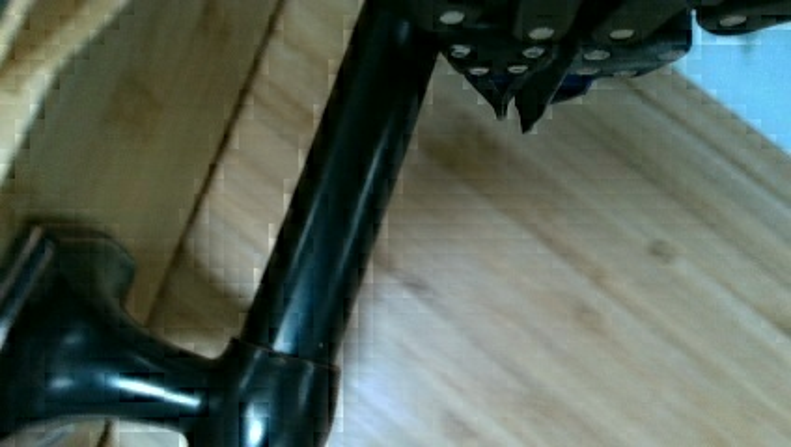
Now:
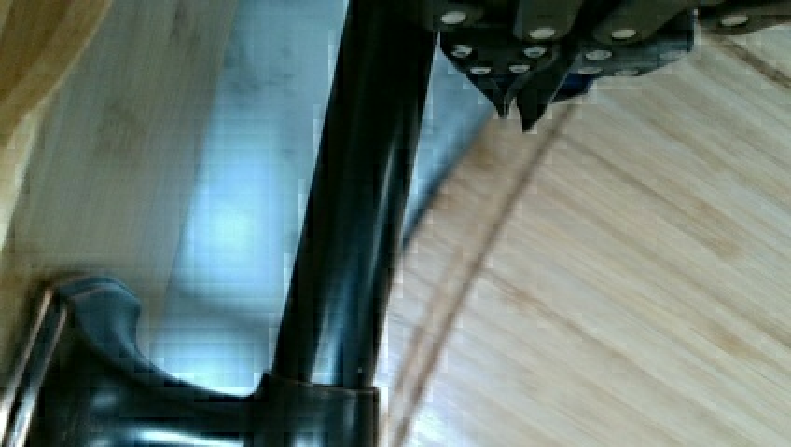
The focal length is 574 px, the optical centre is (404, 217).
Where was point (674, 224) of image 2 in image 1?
[268, 130]
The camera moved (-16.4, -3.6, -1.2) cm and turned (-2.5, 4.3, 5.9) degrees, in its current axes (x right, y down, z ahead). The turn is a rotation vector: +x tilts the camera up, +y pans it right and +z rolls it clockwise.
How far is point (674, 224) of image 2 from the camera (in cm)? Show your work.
Match in image 1: (268, 130)
Lens distortion: small
With the camera's turn undone = (268, 130) rotated by (2.5, -4.3, -5.9) degrees = (211, 119)
Shift in x = 211 - 674 = -463 px
Pixels from centre = 211 - 404 = -193 px
Depth = (focal length * move right - pixels from centre * move ahead) / shift = (574 * (-16.4) - (-193) * (-1.2)) / (-463) = (-9413.6 - 231.6) / (-463) = -9645.2 / (-463) = 20.8 cm
